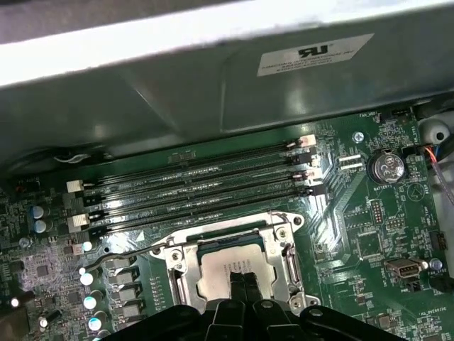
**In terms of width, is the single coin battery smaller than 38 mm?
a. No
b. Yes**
b. Yes

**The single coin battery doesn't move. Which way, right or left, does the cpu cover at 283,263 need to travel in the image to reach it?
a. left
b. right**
b. right

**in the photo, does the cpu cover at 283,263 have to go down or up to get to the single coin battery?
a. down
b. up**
b. up

